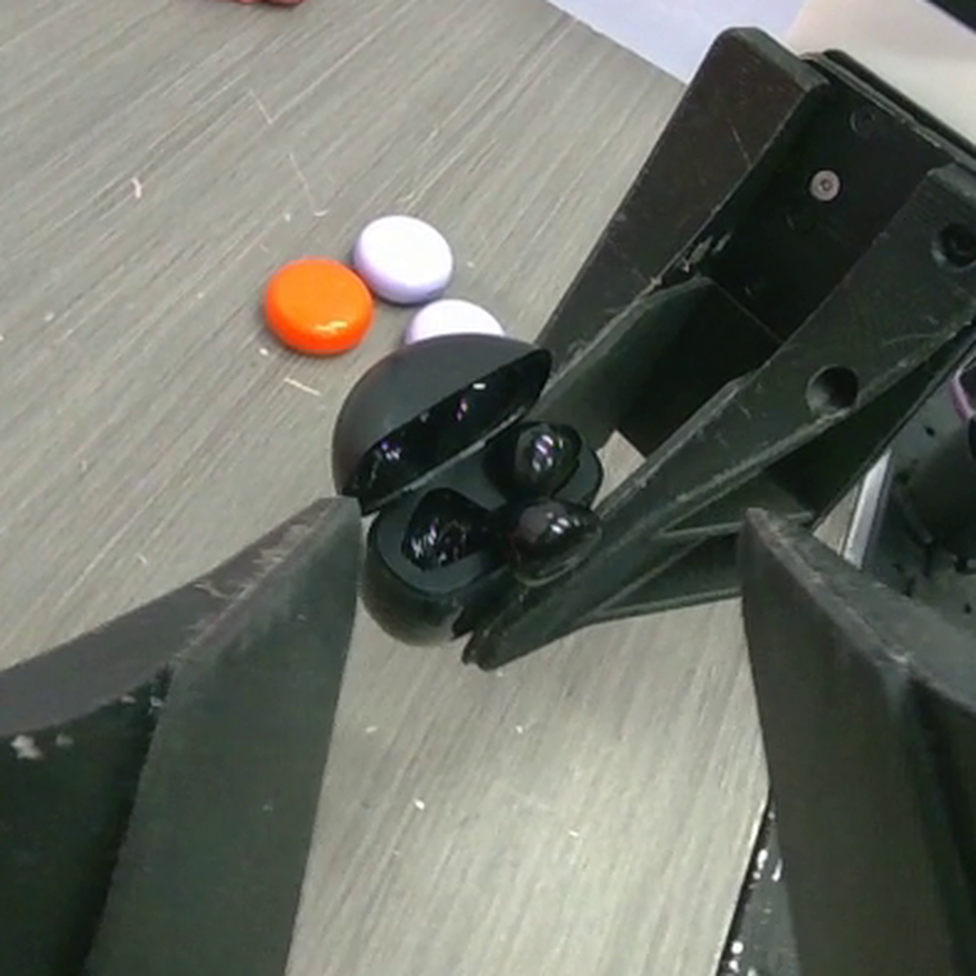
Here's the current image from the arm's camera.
<question>How far forward until the jaws are level with the orange-red round case seen at (318, 303)? A rough figure will do.</question>
<answer>238 mm</answer>
<question>How far left or right should I steer the arm to line up with the orange-red round case seen at (318, 303)? A rough figure will do.</question>
<answer>109 mm left</answer>
